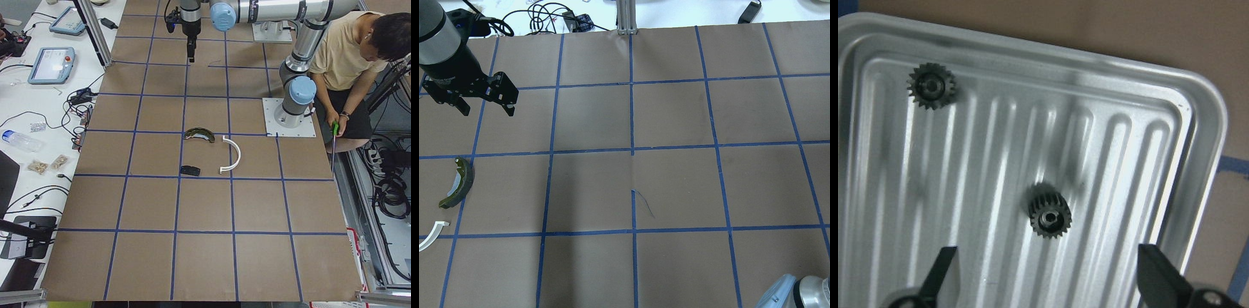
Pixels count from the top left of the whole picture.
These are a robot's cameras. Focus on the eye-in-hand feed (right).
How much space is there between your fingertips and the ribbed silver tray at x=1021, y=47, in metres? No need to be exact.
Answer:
0.10 m
